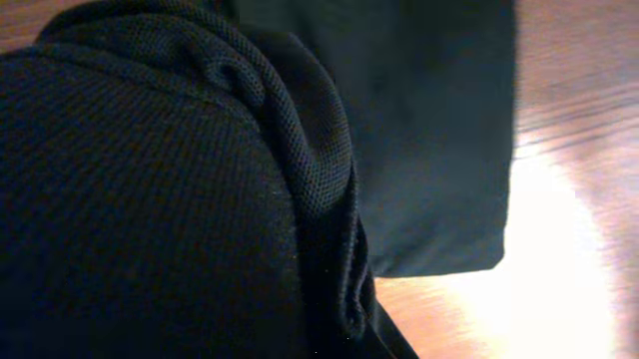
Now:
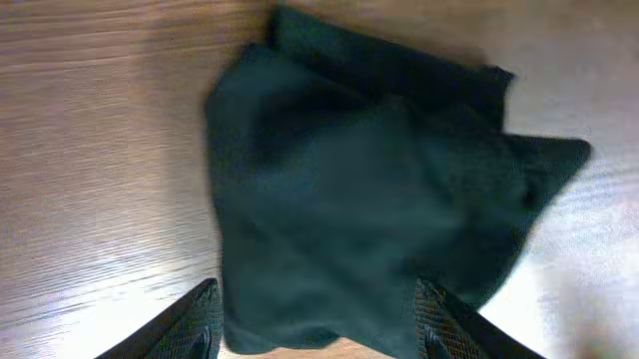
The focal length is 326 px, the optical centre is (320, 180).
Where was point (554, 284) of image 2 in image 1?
[602, 233]
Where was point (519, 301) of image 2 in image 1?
[559, 254]
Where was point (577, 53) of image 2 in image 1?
out of view
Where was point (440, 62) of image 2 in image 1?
out of view
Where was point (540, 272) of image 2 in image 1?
[582, 220]
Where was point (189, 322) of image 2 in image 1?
on the gripper
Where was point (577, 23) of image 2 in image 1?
out of view
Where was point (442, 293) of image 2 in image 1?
on the gripper
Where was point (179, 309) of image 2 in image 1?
on the gripper
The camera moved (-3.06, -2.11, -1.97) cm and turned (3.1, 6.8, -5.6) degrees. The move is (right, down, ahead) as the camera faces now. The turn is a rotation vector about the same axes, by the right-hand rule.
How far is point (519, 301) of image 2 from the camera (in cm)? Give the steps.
Same point in image 1: (559, 254)
Lens distortion: small
With the camera's turn undone = (559, 254) rotated by (-3.1, -6.8, 5.6) degrees = (499, 287)
Parallax in x = 499 − 519 = -20 px
Pixels from centre = 499 − 320 = 179 px
Depth = (focal length × move right − pixels from centre × move ahead) ÷ parallax = (326 × (-3.06) − 179 × (-1.97)) ÷ (-20) = (-997.56 − (-352.63)) ÷ (-20) = -644.93 ÷ (-20) = 32.2 cm
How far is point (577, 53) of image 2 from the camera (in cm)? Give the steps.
Same point in image 1: out of view, so can't triangulate
Estimated depth ≈ 23.6 cm
